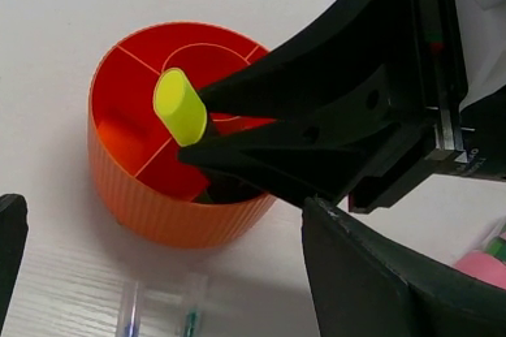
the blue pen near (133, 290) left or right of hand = left
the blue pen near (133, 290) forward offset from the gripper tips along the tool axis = 6.8 cm
